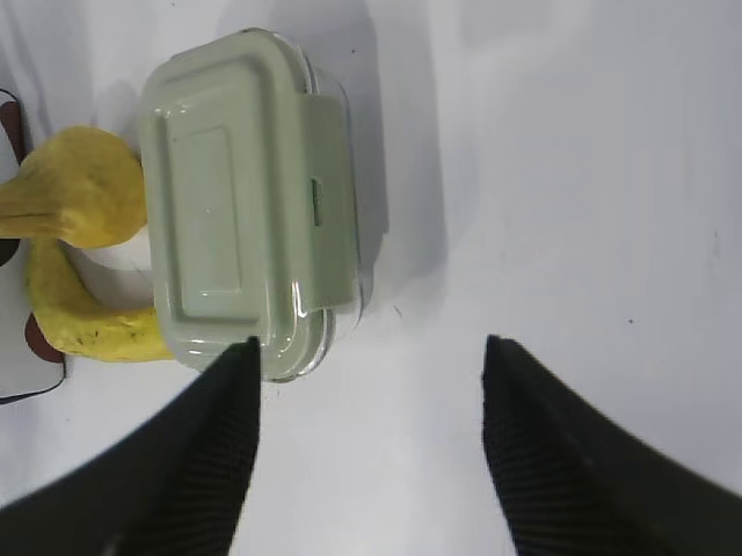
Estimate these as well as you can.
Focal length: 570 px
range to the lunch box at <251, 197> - 22.8 cm
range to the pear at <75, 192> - 31.9 cm
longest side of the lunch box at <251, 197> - 14.3 cm
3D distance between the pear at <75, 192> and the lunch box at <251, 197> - 14.8 cm
